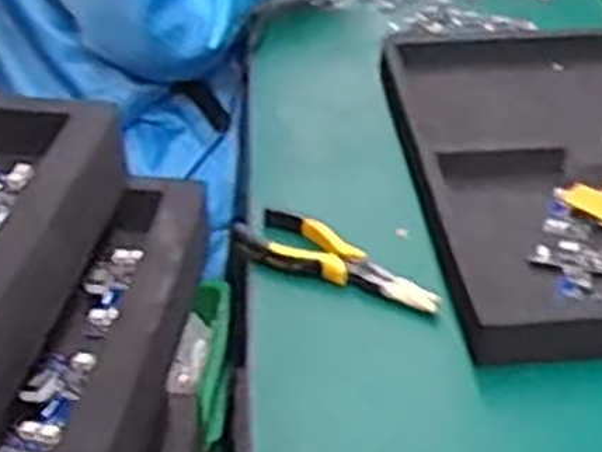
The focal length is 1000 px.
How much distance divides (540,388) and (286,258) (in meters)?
0.19

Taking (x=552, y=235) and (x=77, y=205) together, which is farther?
(x=552, y=235)

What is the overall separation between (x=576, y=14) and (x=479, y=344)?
1.929 ft

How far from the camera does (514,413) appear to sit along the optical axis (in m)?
0.60

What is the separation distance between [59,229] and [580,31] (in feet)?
2.54

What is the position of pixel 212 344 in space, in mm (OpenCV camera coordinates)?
(-79, 107, 900)

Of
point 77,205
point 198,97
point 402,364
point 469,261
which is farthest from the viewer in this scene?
point 198,97

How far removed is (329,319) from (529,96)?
0.34m

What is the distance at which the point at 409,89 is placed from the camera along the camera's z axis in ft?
2.90

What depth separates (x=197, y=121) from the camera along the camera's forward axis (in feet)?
3.60

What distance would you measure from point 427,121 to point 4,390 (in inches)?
21.12

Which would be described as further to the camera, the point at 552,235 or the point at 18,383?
the point at 552,235

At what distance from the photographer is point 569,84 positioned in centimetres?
90.9

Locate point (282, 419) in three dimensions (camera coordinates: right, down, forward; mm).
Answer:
(-10, 112, 579)

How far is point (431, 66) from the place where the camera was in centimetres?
92.7

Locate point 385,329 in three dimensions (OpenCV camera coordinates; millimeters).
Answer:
(55, 68, 654)

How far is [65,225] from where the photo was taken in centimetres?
39.8

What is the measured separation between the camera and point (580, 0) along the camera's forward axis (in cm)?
110.3

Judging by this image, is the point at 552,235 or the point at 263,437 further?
the point at 552,235

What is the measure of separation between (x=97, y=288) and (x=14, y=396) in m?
0.08

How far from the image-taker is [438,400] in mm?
604

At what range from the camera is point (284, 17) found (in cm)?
105.9

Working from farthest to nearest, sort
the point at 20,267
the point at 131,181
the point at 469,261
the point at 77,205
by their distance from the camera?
the point at 469,261
the point at 131,181
the point at 77,205
the point at 20,267
